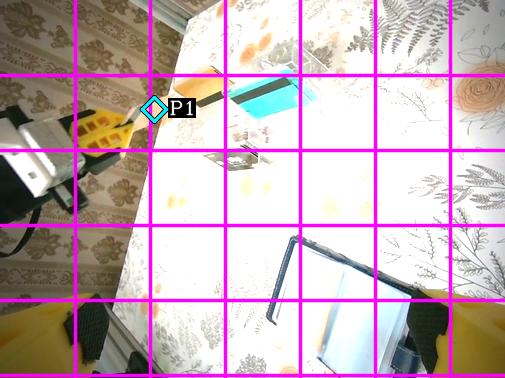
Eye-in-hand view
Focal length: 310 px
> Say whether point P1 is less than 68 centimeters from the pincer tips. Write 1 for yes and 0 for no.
1
